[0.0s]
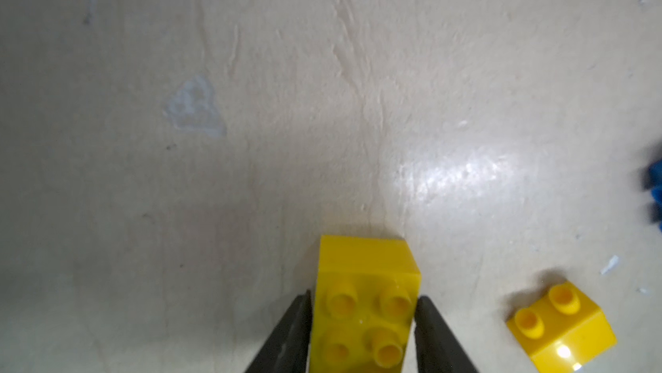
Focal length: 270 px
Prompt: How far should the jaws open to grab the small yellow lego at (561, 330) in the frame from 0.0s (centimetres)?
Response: 3.1 cm

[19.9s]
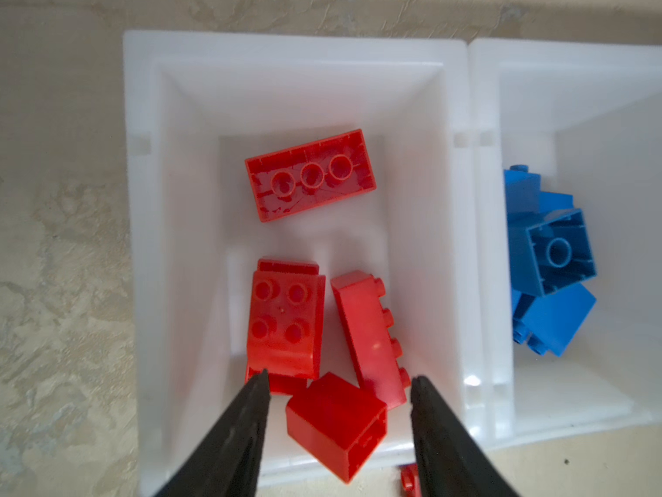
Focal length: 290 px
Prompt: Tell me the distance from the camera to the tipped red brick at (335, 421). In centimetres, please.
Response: 13.0 cm

